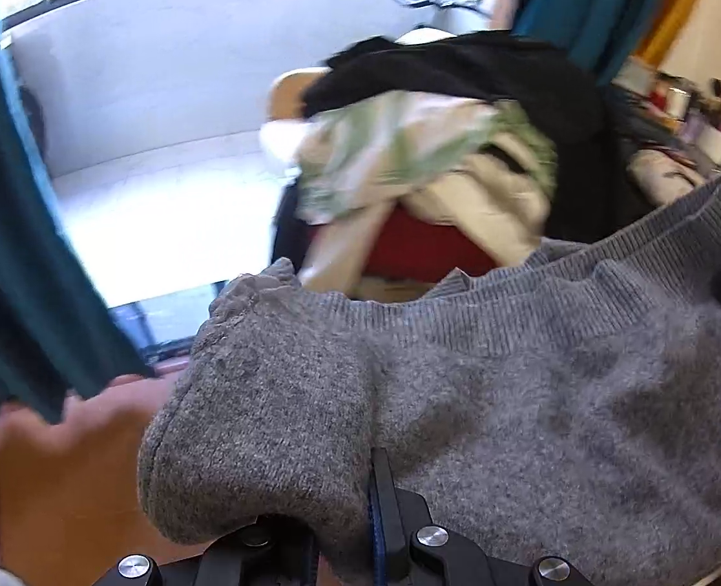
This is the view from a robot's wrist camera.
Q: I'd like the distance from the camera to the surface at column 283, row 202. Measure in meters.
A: 0.703 m from the camera.
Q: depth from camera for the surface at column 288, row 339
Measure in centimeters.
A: 12.1 cm, roughly.
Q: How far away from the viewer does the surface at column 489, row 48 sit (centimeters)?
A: Depth: 53.7 cm.
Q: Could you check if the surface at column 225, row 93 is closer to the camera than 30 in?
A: No
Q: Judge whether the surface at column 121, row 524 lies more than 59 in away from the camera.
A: No
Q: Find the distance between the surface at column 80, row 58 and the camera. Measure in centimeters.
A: 124.7 cm.
